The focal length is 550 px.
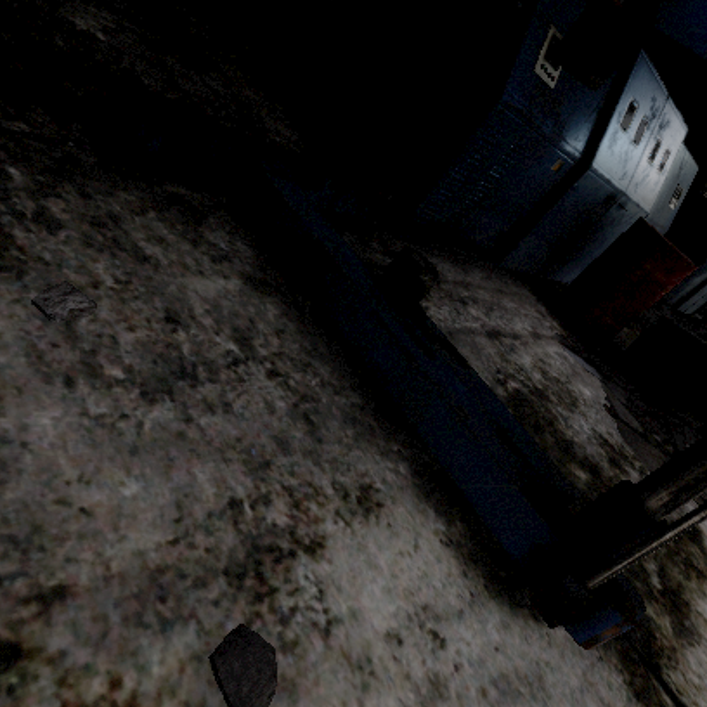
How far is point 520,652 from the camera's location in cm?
169

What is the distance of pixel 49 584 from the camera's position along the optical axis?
103 centimetres

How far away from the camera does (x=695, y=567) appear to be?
2995mm

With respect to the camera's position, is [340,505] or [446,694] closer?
[446,694]

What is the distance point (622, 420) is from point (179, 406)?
352 centimetres

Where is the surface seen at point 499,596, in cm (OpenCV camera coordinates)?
(49, 82, 182)

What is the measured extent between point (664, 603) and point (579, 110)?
3.38m

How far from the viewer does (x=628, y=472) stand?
3.39 meters

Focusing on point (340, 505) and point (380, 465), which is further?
point (380, 465)

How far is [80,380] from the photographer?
4.64 feet

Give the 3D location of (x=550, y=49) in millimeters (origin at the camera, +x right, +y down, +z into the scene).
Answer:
(1198, -1847, 3514)

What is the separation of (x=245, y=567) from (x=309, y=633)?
0.22 metres

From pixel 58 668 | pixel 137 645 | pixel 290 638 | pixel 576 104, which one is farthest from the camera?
pixel 576 104

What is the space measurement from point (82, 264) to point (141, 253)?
10.0 inches

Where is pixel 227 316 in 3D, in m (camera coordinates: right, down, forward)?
(-0.45, -0.13, 2.00)

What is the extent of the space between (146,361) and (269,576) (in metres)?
0.71

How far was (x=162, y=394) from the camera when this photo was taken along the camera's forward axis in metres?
1.55

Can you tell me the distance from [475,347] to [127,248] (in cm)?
206

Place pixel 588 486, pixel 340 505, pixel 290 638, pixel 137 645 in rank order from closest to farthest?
pixel 137 645, pixel 290 638, pixel 340 505, pixel 588 486

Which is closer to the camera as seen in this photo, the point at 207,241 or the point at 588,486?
the point at 207,241

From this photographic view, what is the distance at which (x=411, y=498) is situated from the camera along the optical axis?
6.25 feet

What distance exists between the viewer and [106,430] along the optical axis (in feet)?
4.44

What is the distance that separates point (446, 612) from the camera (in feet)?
5.31
